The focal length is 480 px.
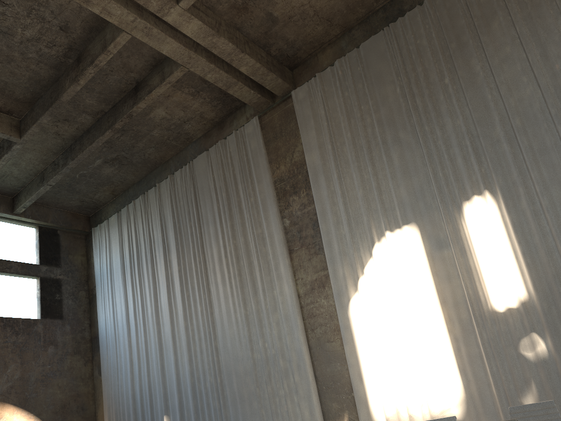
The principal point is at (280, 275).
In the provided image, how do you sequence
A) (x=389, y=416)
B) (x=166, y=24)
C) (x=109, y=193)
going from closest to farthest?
(x=389, y=416) → (x=166, y=24) → (x=109, y=193)

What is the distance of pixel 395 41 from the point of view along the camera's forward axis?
980 cm

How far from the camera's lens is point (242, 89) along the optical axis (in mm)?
11261

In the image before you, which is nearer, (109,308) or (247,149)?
(247,149)

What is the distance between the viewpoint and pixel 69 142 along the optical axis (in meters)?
12.9

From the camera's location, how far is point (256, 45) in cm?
1076

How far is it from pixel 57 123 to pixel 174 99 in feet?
9.90

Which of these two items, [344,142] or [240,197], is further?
[240,197]

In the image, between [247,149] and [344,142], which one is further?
[247,149]

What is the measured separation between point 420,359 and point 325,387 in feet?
7.42

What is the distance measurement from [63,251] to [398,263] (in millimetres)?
11731

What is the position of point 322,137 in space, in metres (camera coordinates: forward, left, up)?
(10.75, -0.95, 3.07)

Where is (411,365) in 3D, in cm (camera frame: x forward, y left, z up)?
(877, -238, -163)

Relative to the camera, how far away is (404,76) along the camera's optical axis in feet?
31.4

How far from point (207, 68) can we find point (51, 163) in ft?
19.5

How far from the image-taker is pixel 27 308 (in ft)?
127

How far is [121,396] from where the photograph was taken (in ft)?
46.1

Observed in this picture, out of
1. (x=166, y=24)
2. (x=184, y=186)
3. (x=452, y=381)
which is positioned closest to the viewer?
(x=452, y=381)

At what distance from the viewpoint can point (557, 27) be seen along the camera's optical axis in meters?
7.92

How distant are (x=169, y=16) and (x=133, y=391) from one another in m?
9.66

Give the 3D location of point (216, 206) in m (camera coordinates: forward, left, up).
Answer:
(12.60, 1.69, 1.81)

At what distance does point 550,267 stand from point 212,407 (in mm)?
7962

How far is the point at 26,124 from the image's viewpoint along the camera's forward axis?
11.5 m
